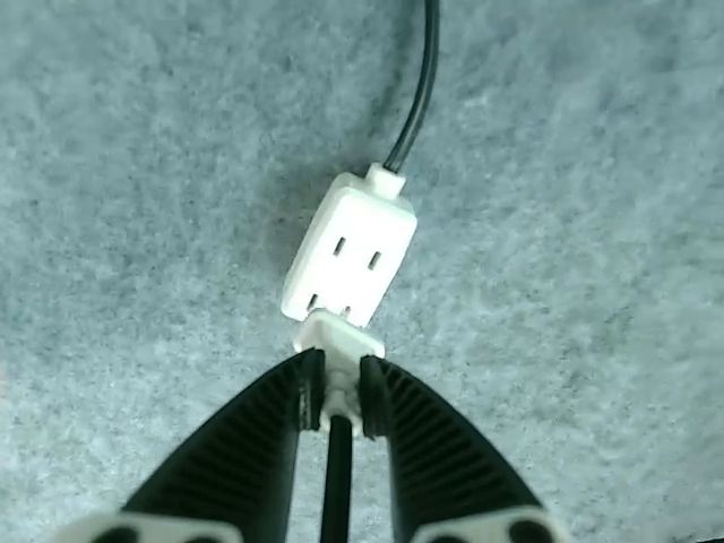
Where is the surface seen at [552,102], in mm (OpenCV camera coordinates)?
(54, -52, 156)

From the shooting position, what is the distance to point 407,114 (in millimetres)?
157

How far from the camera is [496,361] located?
0.196m

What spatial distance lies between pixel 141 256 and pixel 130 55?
6.4 cm

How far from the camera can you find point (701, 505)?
9.17 inches

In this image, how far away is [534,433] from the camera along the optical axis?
211mm

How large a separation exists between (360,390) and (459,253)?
0.234 ft

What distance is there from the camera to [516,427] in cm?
21.0

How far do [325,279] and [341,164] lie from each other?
38 millimetres

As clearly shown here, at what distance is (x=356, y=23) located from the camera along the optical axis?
5.78 inches

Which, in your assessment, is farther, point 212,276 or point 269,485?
point 212,276

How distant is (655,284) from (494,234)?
6.2 centimetres

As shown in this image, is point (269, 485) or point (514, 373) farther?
point (514, 373)

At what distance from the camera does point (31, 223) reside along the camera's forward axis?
0.562 ft

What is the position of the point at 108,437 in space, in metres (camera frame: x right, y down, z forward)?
(-0.110, 0.068, 0.210)

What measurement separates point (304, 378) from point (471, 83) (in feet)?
0.328

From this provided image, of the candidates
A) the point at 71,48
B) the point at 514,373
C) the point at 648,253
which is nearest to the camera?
the point at 71,48

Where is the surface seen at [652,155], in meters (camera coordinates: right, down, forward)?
(0.087, -0.037, 0.163)

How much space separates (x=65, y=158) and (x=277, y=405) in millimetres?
116

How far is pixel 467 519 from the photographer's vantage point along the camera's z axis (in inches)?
3.05

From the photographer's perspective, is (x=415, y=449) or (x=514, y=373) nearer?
(x=415, y=449)

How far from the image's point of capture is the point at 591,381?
20.0cm

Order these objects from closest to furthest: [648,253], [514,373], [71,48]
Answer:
[71,48] < [648,253] < [514,373]
